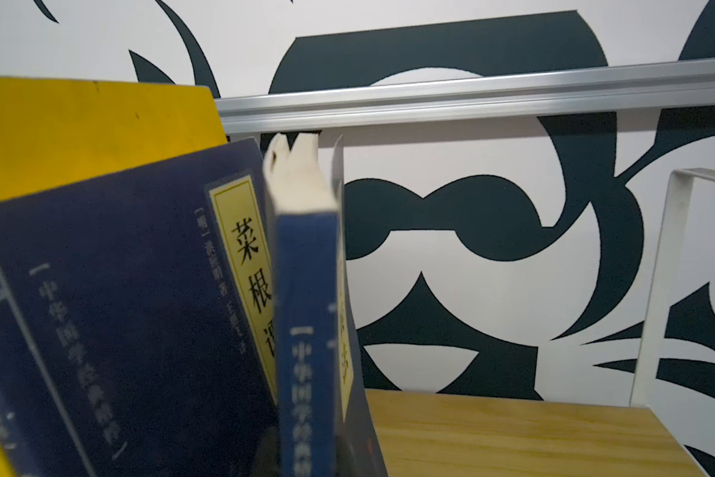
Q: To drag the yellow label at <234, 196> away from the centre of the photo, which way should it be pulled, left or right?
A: left
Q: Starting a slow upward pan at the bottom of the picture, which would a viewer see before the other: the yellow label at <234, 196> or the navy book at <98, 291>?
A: the navy book
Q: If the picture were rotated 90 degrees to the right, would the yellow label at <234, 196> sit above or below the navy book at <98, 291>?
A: below
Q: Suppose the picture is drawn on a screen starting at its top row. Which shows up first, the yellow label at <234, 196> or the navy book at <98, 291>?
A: the yellow label
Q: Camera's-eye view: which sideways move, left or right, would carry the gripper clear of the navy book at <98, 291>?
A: right
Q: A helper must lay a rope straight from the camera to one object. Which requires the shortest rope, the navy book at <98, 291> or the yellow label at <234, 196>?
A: the navy book
